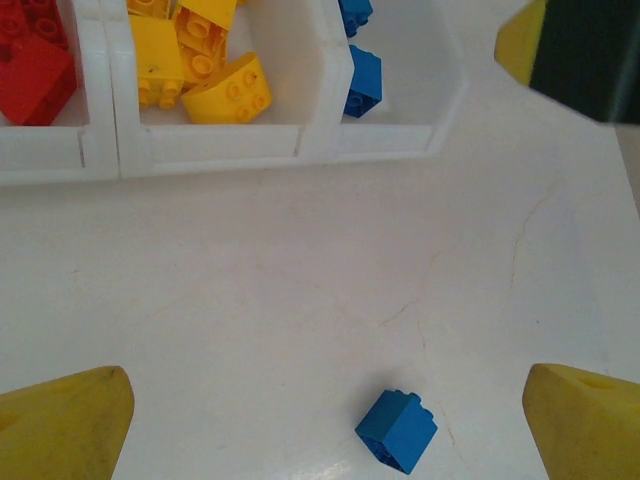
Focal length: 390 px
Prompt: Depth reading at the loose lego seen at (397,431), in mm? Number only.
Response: 255

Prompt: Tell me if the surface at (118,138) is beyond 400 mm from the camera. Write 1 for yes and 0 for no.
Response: 0

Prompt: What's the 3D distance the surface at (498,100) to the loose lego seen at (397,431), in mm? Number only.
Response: 372

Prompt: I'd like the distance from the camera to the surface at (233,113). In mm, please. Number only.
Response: 249

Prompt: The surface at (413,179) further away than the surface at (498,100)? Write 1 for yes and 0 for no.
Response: 0

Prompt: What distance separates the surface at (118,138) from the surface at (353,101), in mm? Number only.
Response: 182

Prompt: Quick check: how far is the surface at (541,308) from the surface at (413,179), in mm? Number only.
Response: 200

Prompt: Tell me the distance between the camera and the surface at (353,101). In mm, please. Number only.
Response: 310

